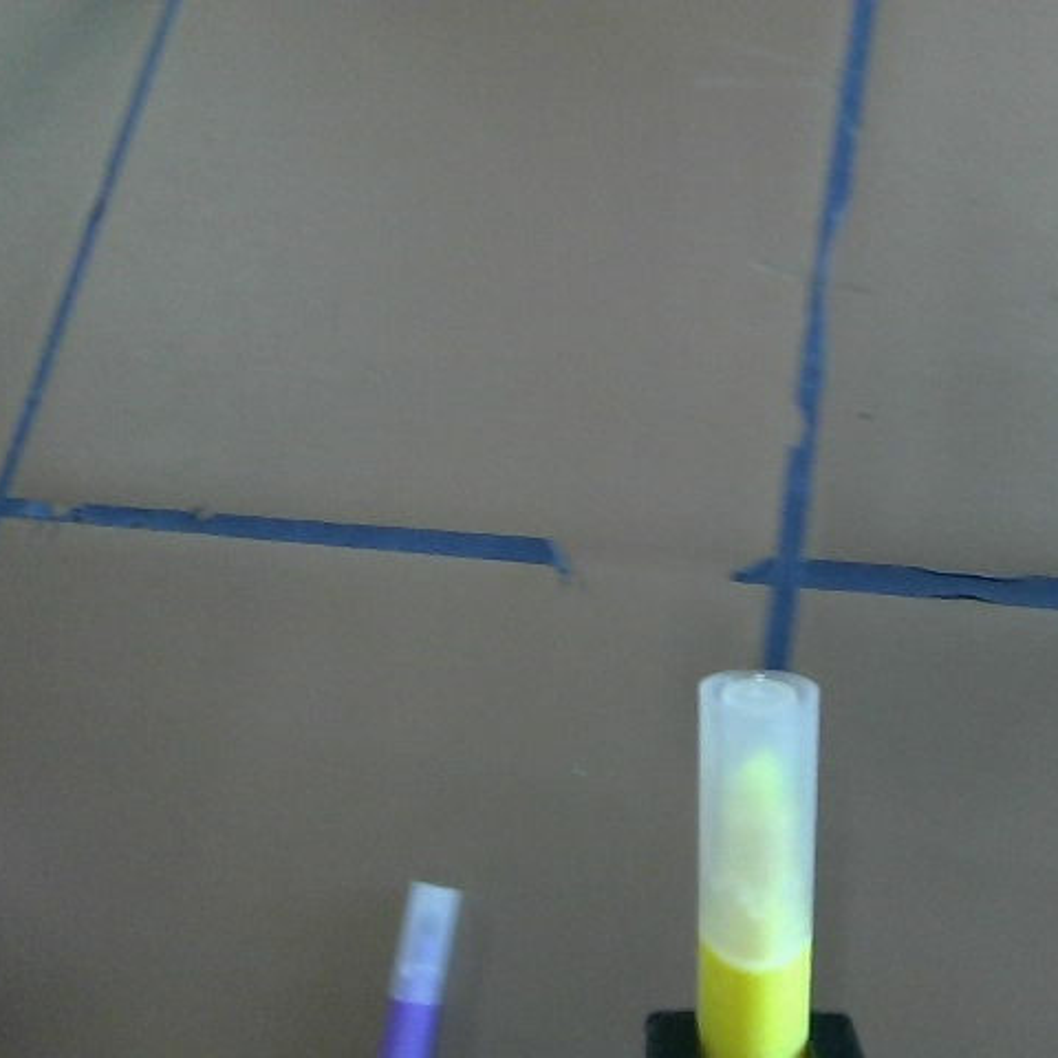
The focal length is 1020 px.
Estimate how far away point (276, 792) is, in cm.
38.5
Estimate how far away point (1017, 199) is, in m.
0.360
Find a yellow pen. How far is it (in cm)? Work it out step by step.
Position in the image: (759, 717)
Edge pixels: (700, 864), (813, 865)
Apparent size = √((813 − 700)² + (865 − 864)²) = 113 px
Actual size ≈ 1.5 cm
Distance = focal length × actual size / apparent size = 1020 × 1.5 / 113 = 13.5 cm
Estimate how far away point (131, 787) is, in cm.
40.9
